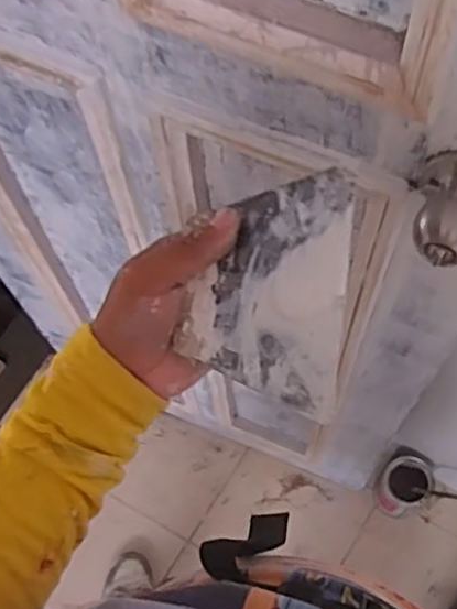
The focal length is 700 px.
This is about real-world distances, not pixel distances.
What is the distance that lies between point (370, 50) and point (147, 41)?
0.594 feet

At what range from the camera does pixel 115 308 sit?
1.358 feet

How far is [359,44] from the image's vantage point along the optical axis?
475 mm

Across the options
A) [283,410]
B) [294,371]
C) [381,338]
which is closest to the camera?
[294,371]

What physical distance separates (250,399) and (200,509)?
32.3 centimetres

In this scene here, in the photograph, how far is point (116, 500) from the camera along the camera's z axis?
1507 millimetres

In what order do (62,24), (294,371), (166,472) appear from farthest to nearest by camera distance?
(166,472) → (62,24) → (294,371)

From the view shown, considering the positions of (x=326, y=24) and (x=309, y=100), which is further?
(x=309, y=100)

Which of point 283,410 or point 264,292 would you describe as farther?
point 283,410

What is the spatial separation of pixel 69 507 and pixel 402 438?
46.93 inches

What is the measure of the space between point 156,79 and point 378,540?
1.205 meters

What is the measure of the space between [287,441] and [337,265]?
1.121 meters

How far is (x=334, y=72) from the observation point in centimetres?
48.9

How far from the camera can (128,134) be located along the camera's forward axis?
2.252 feet

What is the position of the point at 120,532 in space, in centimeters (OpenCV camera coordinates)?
(-23.3, 49.4, 148.5)

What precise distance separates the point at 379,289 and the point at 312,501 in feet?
3.049

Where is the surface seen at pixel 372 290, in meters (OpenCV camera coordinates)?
(0.150, -0.013, 0.724)

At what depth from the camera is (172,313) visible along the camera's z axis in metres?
0.415

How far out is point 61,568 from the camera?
1.419 ft

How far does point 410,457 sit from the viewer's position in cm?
143.2

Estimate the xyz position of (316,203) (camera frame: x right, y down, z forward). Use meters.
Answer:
(0.051, -0.055, 0.407)

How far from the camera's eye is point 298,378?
15.68 inches
